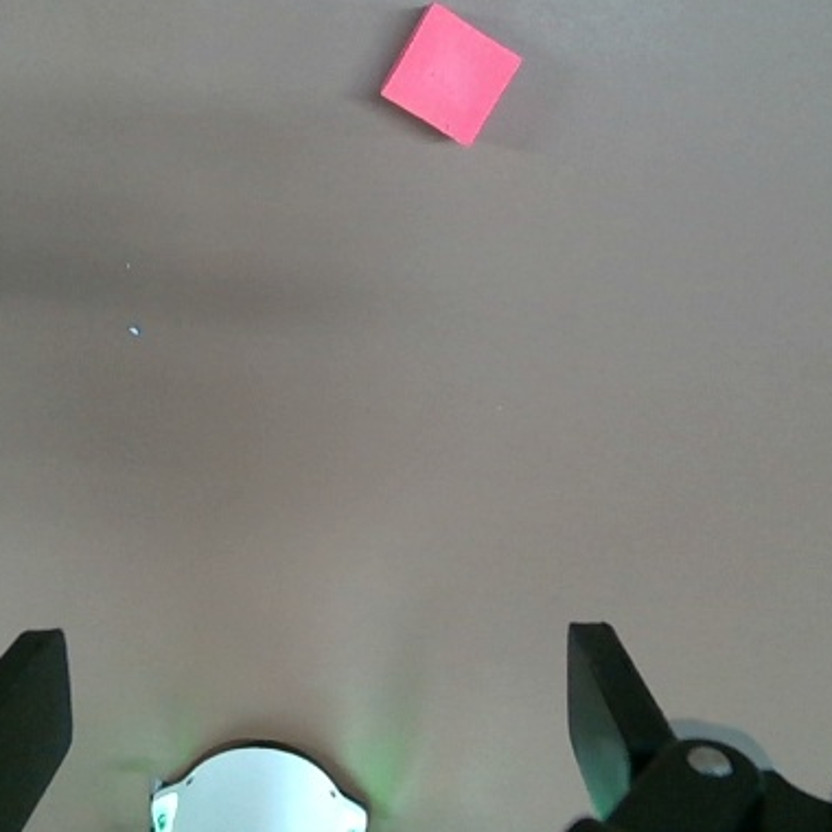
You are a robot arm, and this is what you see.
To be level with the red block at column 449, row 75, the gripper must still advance 0.35 m.
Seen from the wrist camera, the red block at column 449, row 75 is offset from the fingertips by 0.06 m to the right.
